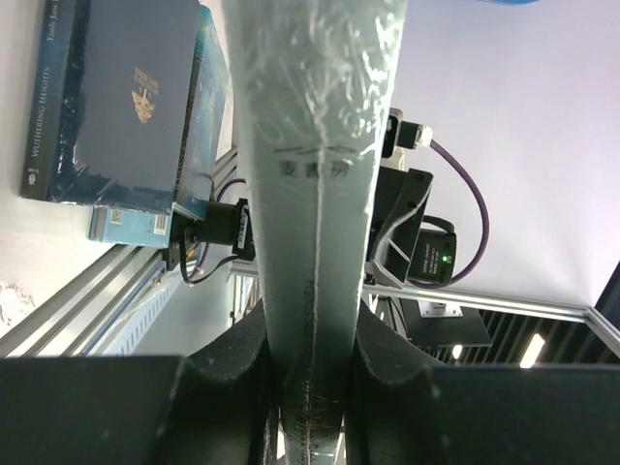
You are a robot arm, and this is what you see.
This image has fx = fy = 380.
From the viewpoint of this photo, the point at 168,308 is 0.525 m away.
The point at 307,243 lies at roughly 0.065 m from the camera.
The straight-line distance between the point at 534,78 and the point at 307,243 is 0.866 m.
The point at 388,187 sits 0.332 m from the camera.
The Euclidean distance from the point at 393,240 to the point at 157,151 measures 0.221 m.
